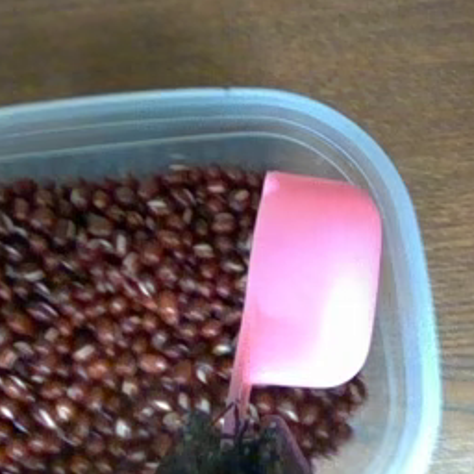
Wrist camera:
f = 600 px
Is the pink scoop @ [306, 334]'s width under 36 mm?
Yes.

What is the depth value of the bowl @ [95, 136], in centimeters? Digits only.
15.3

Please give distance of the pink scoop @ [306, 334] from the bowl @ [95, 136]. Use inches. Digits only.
3.1

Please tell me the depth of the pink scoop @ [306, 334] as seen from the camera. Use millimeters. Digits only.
110

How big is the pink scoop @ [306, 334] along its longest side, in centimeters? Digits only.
4.1

